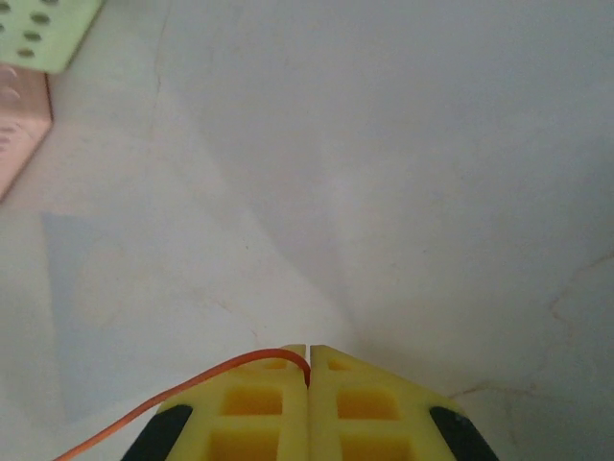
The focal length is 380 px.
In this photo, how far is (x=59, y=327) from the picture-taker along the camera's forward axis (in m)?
0.253

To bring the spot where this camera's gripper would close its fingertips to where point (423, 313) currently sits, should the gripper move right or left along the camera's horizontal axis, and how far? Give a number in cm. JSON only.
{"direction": "right", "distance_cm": 2.6}

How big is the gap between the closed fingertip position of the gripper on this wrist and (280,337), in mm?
24

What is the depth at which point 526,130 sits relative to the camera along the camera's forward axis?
71 millimetres

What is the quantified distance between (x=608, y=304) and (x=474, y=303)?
2.2 cm

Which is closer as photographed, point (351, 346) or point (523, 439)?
point (523, 439)

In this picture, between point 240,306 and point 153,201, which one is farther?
point 153,201

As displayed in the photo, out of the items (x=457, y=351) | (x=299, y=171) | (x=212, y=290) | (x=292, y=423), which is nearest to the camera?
(x=292, y=423)

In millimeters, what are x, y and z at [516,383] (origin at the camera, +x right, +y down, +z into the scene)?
(42, 30, 74)

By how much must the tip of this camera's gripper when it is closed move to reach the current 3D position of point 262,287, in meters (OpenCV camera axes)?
(-0.015, -0.015, 0.026)

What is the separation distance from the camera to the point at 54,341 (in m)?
0.262

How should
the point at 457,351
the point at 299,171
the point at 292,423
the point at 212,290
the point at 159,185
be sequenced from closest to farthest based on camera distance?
the point at 292,423
the point at 457,351
the point at 299,171
the point at 212,290
the point at 159,185

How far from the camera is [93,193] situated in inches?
8.12

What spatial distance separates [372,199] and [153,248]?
4.36 inches

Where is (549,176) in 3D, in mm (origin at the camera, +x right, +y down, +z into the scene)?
(45, -10, 69)

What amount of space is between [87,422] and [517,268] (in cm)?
25.6

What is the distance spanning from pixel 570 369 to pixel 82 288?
0.238 m

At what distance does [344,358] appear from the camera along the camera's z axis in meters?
0.083

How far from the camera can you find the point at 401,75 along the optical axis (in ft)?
0.284

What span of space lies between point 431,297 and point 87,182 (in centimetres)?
20.1

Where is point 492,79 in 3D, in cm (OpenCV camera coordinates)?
(3.7, -3.0, 7.4)

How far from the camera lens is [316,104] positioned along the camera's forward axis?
10.3cm

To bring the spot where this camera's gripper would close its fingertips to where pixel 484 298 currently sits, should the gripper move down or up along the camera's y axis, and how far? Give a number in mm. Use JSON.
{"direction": "up", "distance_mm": 20}

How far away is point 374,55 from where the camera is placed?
91mm

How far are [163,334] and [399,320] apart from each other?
0.113 m

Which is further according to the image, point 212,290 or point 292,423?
point 212,290

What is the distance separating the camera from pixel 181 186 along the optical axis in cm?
14.8
